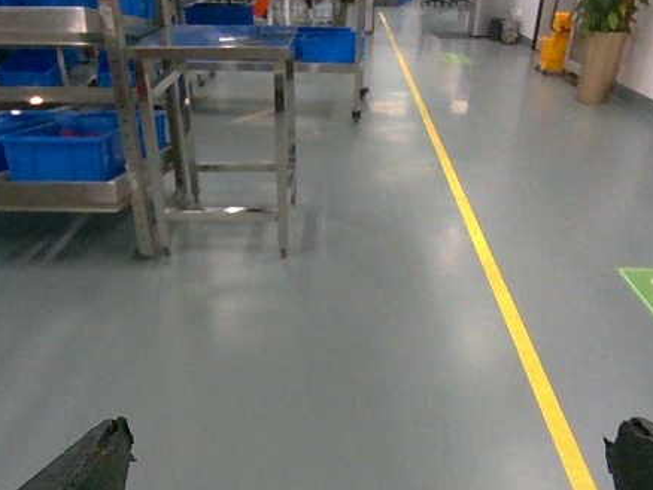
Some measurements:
Taking depth into account, what's the distance between pixel (49, 140) and pixel (646, 288)? Give it in cm. Reply in plain English. Just about 217 centimetres.
I'd like the distance from the camera to pixel (49, 140). Give it in cm. Reply in plain English. It's 204 centimetres away.
How far would I have to move to get from pixel (102, 176) to pixel (30, 161) in a straight line? Give it in cm. Reply in plain English. They're about 24 centimetres apart.
Pixel (30, 161) closer than 500 centimetres to the lens? Yes or no? yes
